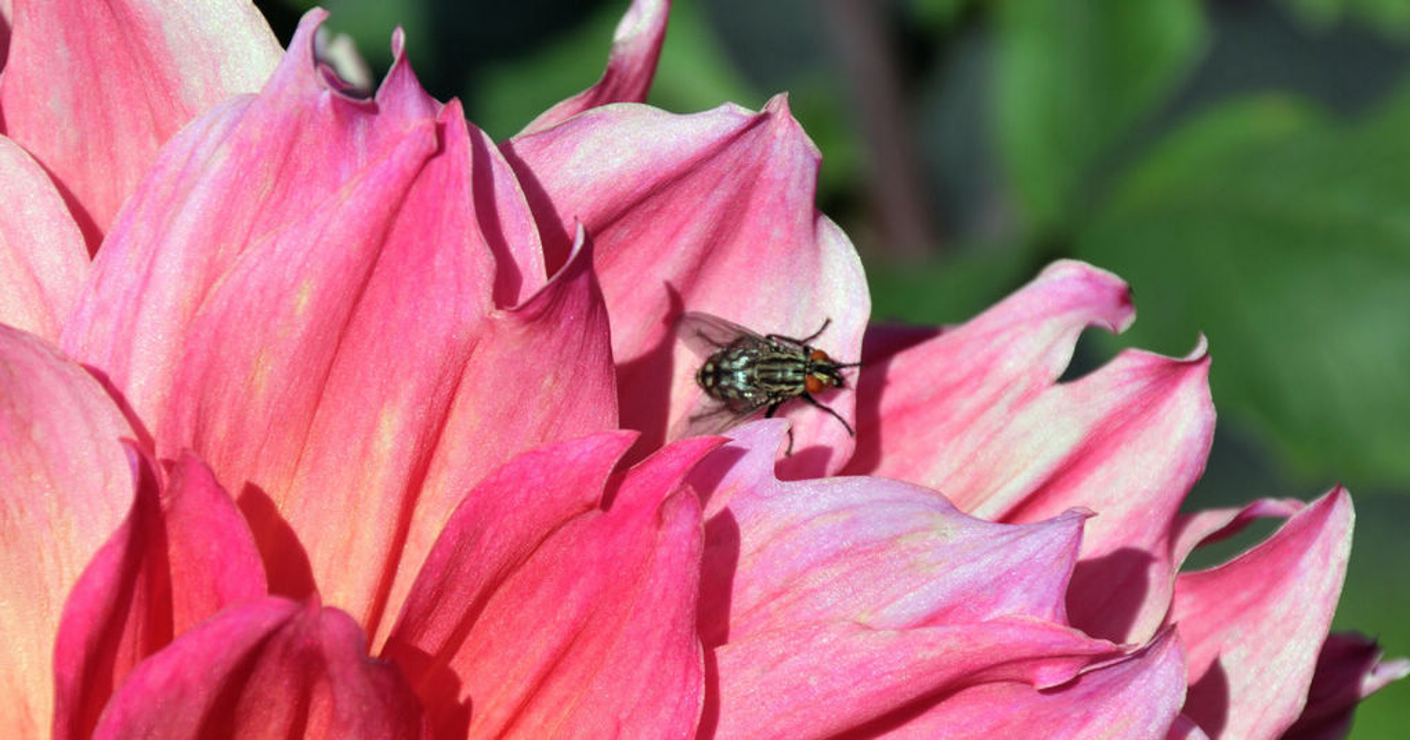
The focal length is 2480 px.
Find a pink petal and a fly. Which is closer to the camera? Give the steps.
Pink petal: at (237, 213), depth ≈ 15.5 cm
Fly: at (756, 371), depth ≈ 18.9 cm
Depths: 15.5 < 18.9
Closer: pink petal
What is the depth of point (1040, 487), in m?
0.17
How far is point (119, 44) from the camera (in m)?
0.16
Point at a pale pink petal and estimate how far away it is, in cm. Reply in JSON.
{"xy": [517, 399], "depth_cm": 15.7}
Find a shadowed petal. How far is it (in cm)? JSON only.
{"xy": [861, 551], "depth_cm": 15.5}
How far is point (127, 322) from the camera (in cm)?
15.4
